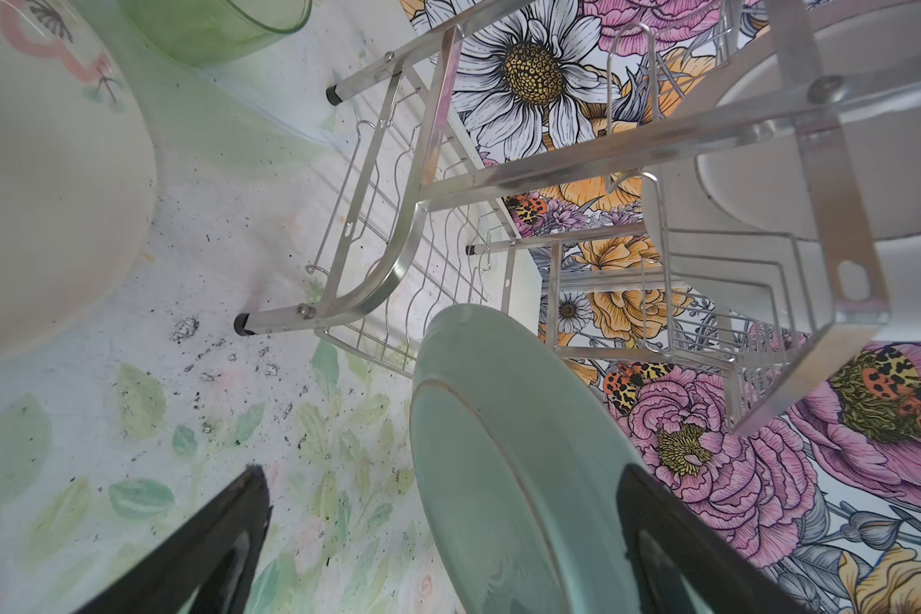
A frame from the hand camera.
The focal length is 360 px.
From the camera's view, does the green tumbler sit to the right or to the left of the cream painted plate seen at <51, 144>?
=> right
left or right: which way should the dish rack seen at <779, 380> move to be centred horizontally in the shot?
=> left
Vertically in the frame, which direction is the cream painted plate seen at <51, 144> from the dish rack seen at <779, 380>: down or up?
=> up
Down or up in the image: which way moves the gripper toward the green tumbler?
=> up
